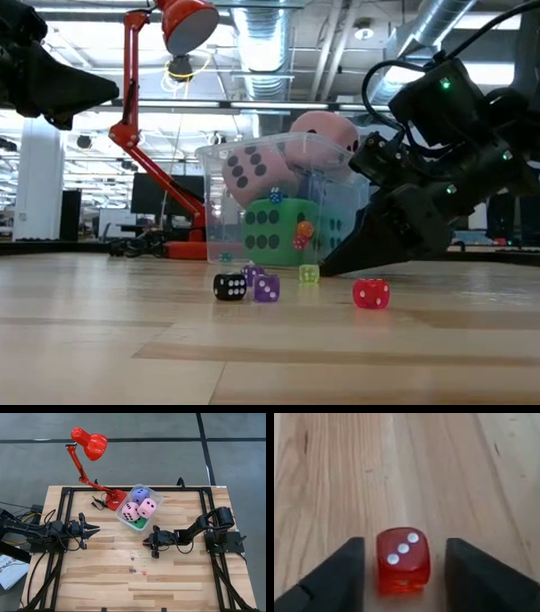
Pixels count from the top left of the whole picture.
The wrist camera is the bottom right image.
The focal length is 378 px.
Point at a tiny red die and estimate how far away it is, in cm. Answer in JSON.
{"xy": [403, 560], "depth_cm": 9.9}
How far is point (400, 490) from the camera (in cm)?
12.8
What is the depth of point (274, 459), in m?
0.136
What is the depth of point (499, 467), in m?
0.134
